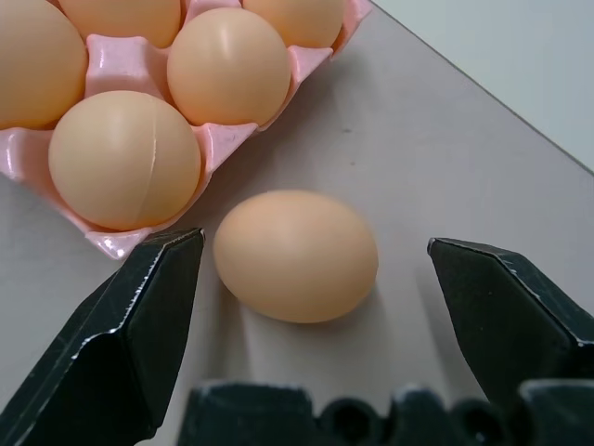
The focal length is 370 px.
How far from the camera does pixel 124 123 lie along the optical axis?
0.09 meters

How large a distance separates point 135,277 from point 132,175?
3.7 centimetres

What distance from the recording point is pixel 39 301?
0.11 metres

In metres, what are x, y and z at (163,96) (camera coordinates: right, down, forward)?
(-0.042, -0.041, 0.120)

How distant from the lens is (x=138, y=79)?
0.11 m

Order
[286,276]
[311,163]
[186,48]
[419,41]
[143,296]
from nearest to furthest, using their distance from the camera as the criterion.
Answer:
1. [143,296]
2. [286,276]
3. [186,48]
4. [311,163]
5. [419,41]

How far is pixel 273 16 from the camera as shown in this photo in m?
0.13

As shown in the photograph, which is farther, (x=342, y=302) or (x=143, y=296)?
(x=342, y=302)

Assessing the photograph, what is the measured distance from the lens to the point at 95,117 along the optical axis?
0.312 feet

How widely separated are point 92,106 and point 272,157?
6.4 centimetres

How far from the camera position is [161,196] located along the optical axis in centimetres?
9.6

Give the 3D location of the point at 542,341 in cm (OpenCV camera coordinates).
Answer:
(4.3, 2.0, 6.2)

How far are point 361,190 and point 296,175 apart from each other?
2.5 cm

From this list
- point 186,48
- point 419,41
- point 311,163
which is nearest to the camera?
point 186,48

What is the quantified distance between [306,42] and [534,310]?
11.3 centimetres

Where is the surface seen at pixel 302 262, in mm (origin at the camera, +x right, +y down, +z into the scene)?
(3, 10, 91)

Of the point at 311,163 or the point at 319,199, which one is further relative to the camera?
the point at 311,163

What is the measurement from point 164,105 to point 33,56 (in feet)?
0.12

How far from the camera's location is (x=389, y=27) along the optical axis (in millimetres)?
194

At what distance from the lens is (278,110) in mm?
126

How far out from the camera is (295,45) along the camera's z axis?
13.2 cm

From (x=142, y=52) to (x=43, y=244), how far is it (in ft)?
0.23

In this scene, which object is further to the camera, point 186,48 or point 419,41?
point 419,41
